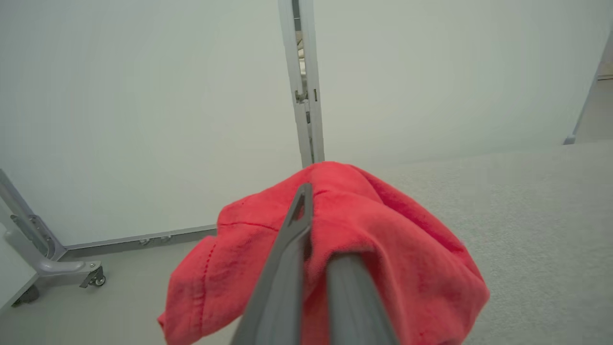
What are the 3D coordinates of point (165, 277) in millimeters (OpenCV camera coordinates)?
(-466, 351, 768)

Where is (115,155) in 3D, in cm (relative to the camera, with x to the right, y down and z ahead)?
(-59.2, -5.0, 71.8)

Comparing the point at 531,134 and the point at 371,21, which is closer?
the point at 371,21

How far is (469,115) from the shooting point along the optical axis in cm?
76.8

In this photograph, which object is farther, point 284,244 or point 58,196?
point 58,196

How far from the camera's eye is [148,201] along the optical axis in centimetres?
80.2

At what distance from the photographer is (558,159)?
0.440 meters

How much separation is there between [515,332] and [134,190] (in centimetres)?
96.2

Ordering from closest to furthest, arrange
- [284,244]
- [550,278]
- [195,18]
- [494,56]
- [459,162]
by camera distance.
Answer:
[284,244], [550,278], [459,162], [195,18], [494,56]

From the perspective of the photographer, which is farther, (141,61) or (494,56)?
(494,56)

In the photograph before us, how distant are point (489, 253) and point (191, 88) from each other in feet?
2.430

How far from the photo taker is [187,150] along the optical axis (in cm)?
73.6

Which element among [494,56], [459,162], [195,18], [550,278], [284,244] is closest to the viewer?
[284,244]

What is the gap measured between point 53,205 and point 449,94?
4.486ft

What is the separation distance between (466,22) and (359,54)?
314mm

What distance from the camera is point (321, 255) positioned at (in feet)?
0.240

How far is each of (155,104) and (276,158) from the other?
15.06 inches

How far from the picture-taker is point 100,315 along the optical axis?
26.60 inches

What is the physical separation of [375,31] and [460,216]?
53.5 centimetres

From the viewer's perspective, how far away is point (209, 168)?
2.527 feet

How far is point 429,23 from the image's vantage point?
2.089 feet

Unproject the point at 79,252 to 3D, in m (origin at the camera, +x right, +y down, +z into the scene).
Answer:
(-0.886, 0.320, 0.885)

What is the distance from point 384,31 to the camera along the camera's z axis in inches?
25.11
